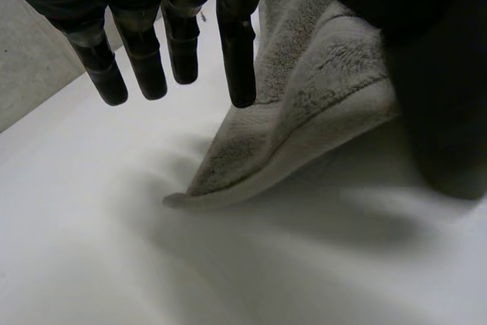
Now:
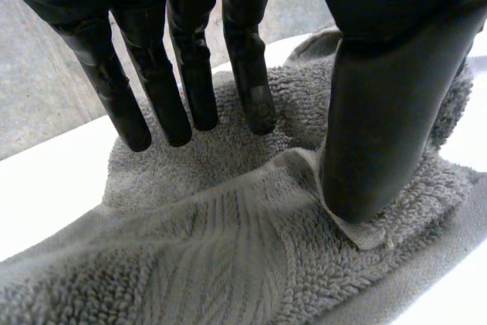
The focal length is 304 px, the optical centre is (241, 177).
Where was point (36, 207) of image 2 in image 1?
[69, 188]
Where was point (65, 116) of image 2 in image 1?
[56, 69]
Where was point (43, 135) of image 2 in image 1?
[37, 96]
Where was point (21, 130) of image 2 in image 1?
[10, 94]
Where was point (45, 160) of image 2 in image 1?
[53, 128]
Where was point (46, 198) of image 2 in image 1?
[77, 176]
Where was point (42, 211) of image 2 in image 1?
[79, 192]
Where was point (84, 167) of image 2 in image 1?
[105, 130]
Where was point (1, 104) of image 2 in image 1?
out of view
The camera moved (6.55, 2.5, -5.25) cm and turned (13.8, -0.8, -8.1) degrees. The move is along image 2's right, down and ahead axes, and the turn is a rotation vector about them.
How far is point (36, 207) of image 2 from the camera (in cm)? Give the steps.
In image 1: (69, 188)
Lens distortion: small
Corrected for the turn = (69, 188) rotated by (-13.8, 0.8, 8.1) degrees = (65, 238)
Parallax in y = 238 - 207 = 31 px
Pixels from centre = 238 - 177 = 61 px
Depth = (focal length * move down - pixels from centre * move ahead) / parallax = (304 * 2.5 - 61 * (-5.25)) / 31 = (760 - (-320.25)) / 31 = 1080.25 / 31 = 34.8 cm
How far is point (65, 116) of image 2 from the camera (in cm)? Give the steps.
In image 1: (56, 69)
Lens distortion: small
Corrected for the turn = (56, 69) rotated by (-13.8, 0.8, 8.1) degrees = (84, 124)
Parallax in x = 84 - 65 = 19 px
Pixels from centre = 84 - 241 = -157 px
Depth = (focal length * move right - pixels from centre * move ahead) / parallax = (304 * 6.55 - (-157) * (-5.25)) / 19 = (1991.2 - 824.25) / 19 = 1166.95 / 19 = 61.4 cm
